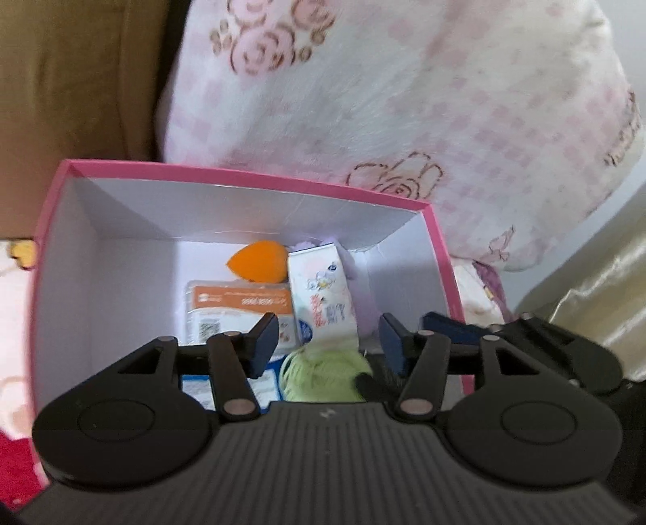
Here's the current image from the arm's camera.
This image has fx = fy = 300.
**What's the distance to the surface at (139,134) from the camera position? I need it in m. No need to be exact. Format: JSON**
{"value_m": 0.18}

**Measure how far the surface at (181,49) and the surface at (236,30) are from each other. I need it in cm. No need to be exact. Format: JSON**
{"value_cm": 5}

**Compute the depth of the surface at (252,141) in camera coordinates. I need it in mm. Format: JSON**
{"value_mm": 185}

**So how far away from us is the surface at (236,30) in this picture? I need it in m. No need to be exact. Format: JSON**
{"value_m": 0.13}

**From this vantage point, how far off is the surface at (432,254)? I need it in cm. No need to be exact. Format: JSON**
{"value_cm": 24}

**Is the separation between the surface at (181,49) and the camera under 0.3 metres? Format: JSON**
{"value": true}

